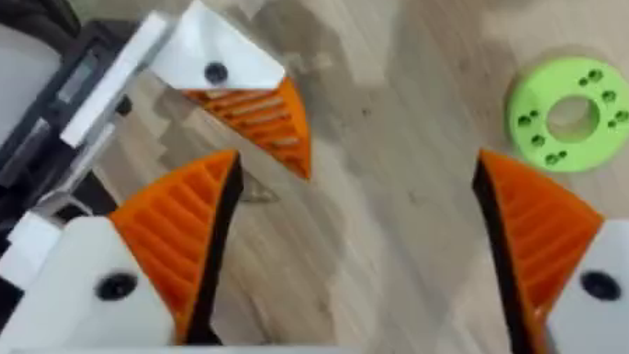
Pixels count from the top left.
1. The spot at 401,235 closer than the spot at 167,253? Return a boolean.
false
2. Which is at a greater distance from the camera, the spot at 596,326 or the spot at 373,223?
The spot at 373,223 is farther.
3. Camera distance of the spot at 548,165? A rough figure will do.
I'd say 39 cm.
4. Could you estimate how far the spot at 94,6 is from the camera? A rough figure will do.
It's roughly 42 cm from the lens.
5. Distance of the spot at 402,178 from the lens? A rough figure will do.
I'd estimate 43 cm.
6. Q: distance between the spot at 373,223 and the spot at 548,165? A rough figure will do.
It comes to 15 cm.
7. Tell me the distance between the spot at 596,326 and the spot at 167,253. A rough figure will do.
Looks like 10 cm.
